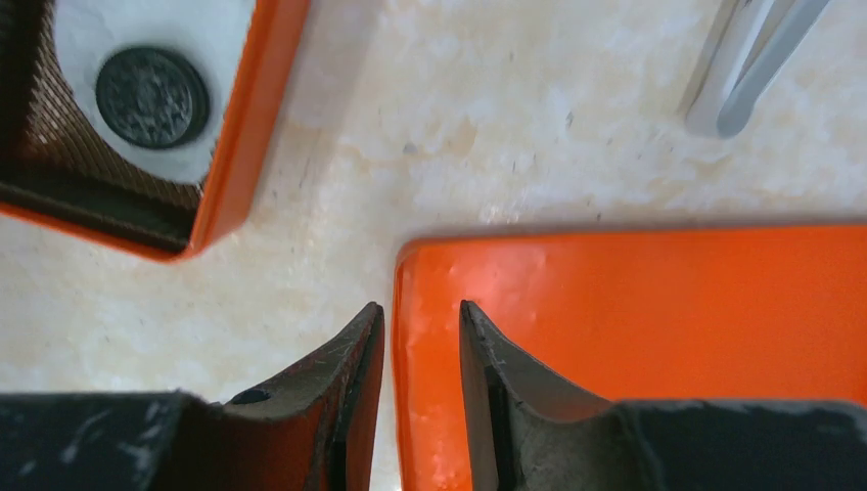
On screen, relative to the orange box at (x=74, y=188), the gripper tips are lower.
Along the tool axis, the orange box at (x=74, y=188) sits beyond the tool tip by 6.7 cm.
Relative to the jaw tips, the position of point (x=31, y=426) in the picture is lower.
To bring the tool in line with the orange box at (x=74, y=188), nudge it left.
